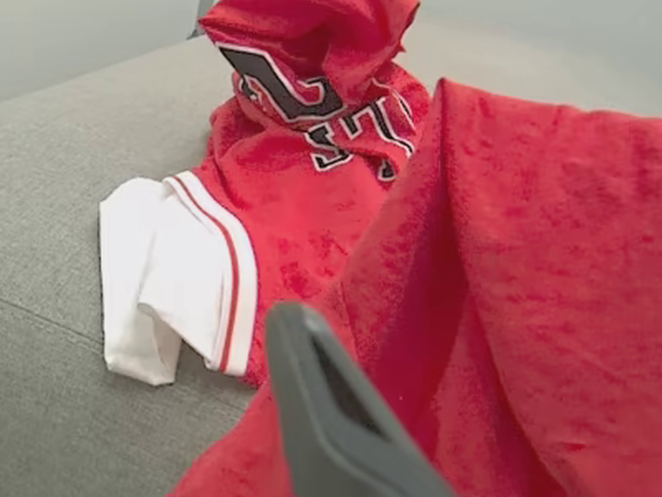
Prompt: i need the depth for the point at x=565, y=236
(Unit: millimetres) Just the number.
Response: 233

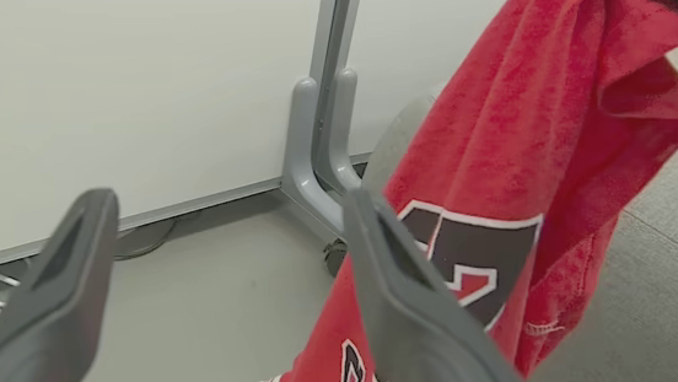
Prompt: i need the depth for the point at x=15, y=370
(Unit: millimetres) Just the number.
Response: 69

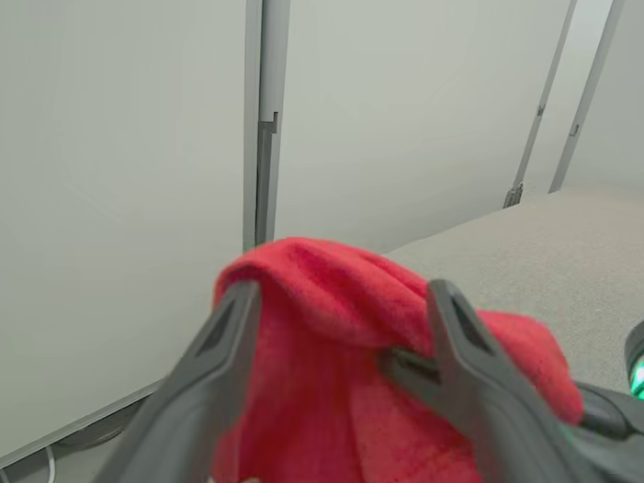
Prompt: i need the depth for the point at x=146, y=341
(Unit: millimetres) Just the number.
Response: 717

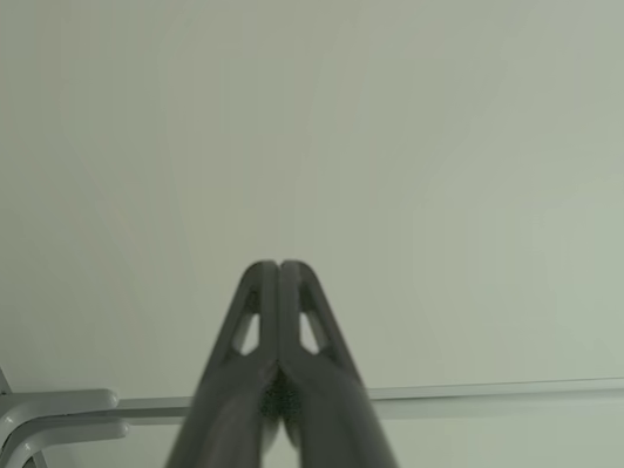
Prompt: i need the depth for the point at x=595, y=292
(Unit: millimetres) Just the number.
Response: 803

